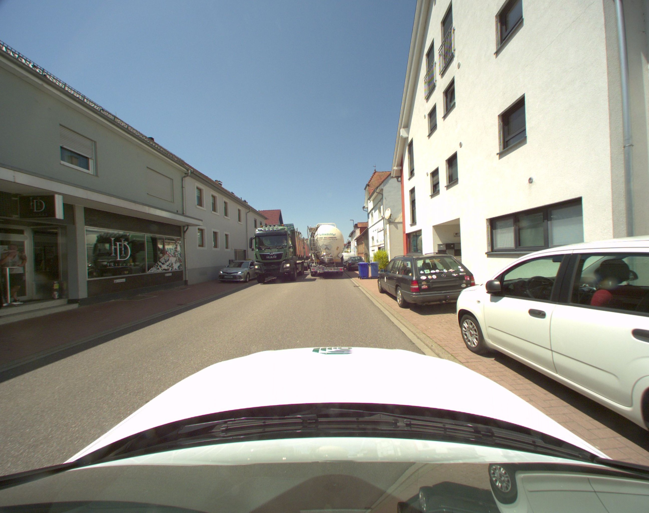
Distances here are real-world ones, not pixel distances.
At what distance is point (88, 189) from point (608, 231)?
1433 cm

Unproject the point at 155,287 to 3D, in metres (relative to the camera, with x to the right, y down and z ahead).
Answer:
(-8.34, 1.54, 11.65)

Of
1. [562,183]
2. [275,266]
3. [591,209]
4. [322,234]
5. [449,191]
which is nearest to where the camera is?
[591,209]

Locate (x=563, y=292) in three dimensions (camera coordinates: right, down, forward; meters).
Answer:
(2.15, 0.34, 2.23)

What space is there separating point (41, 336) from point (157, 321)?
2052mm

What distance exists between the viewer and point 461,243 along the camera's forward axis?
931 cm

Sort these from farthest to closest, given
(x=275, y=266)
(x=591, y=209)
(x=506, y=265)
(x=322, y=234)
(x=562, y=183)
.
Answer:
(x=322, y=234), (x=275, y=266), (x=562, y=183), (x=591, y=209), (x=506, y=265)

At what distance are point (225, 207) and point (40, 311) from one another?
48.6 ft

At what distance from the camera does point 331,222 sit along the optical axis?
56.1ft

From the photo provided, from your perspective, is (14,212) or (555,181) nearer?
(555,181)

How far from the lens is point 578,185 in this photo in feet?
16.0

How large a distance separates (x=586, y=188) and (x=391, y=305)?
483cm

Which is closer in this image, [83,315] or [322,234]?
[83,315]

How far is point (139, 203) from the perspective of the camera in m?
9.53

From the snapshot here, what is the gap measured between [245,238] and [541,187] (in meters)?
23.5

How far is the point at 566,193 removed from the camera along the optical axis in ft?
16.8

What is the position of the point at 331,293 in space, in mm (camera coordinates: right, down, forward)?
(105, 1548, 9963)

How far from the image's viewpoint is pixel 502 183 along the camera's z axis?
6988mm

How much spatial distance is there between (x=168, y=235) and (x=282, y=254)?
6.14 m

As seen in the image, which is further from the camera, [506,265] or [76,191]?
[76,191]

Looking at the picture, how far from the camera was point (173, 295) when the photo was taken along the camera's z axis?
1068 cm

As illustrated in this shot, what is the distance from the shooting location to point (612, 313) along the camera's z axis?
1.81m

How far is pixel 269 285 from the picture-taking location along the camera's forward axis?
548 inches
